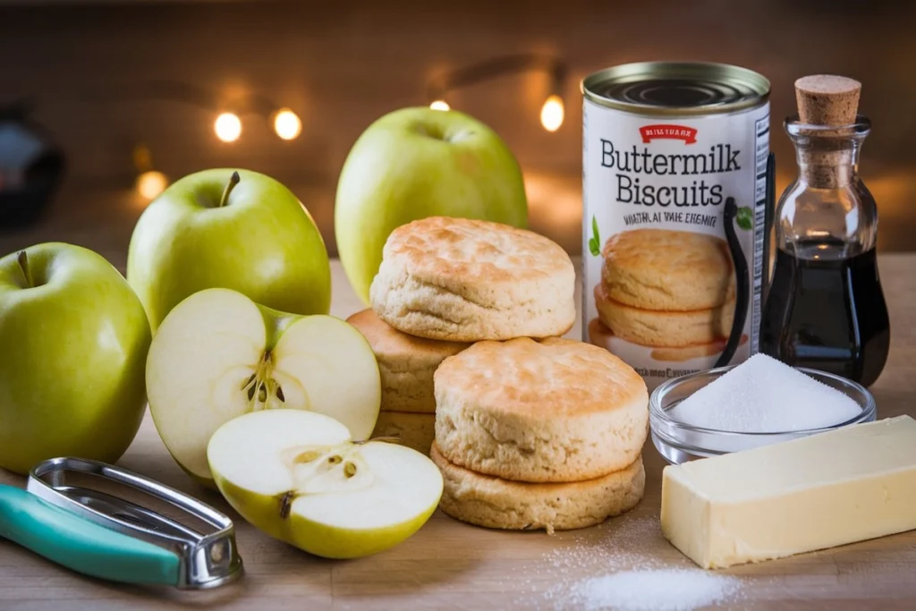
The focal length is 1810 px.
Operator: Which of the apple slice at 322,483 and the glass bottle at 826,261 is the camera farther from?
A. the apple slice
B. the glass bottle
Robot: B. the glass bottle
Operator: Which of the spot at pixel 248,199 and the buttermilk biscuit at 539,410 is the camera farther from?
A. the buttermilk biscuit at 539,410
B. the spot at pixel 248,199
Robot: B. the spot at pixel 248,199
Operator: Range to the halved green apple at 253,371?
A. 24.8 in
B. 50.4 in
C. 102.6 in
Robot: A. 24.8 in
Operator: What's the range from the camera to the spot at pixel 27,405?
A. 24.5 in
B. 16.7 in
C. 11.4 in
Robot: A. 24.5 in
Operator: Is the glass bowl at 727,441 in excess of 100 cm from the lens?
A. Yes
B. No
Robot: B. No
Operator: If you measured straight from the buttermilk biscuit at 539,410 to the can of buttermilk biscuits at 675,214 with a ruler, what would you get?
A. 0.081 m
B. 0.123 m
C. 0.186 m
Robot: B. 0.123 m
